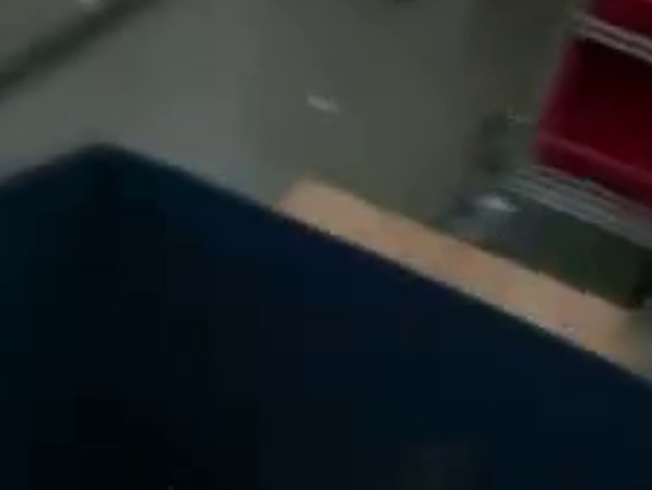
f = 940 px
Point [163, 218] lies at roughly 33.1 centimetres from the camera.
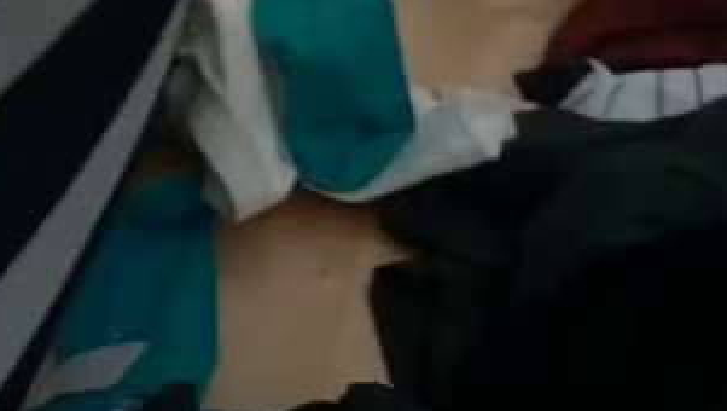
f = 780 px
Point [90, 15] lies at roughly 17.2 centimetres from the camera.
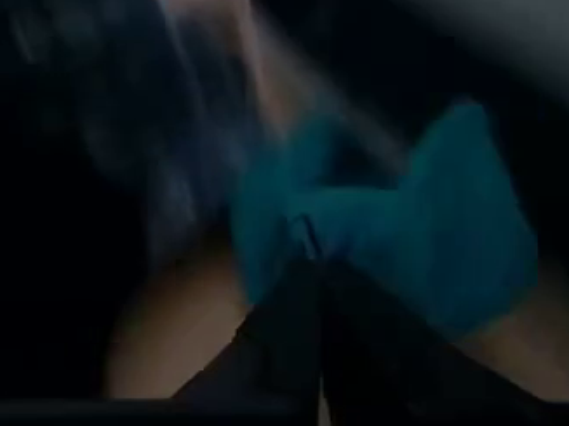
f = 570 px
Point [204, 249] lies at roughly 19.3 centimetres from the camera.
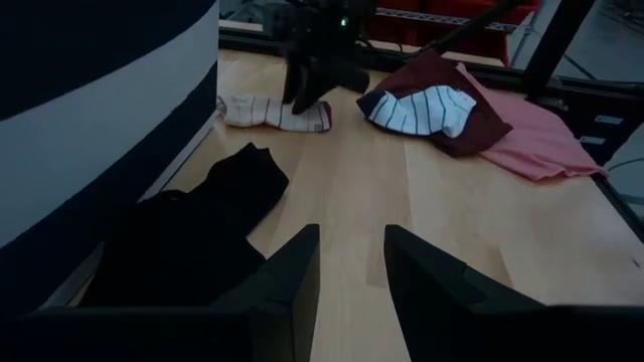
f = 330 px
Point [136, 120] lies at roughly 23.4 centimetres from the camera.
